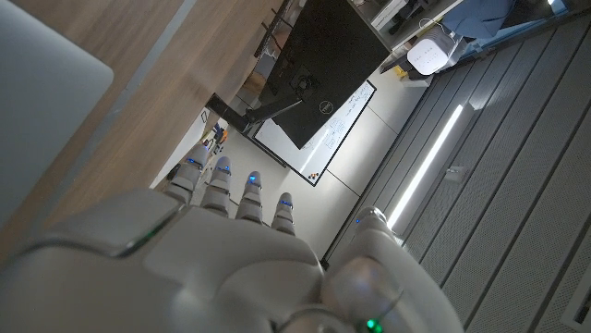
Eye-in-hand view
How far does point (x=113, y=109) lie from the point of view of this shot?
It's about 8.5 inches away.
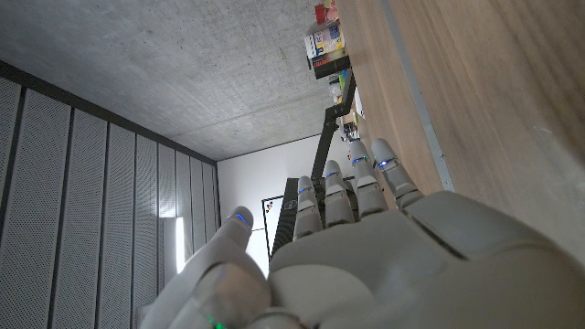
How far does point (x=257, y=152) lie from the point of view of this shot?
It's about 97.2 inches away.
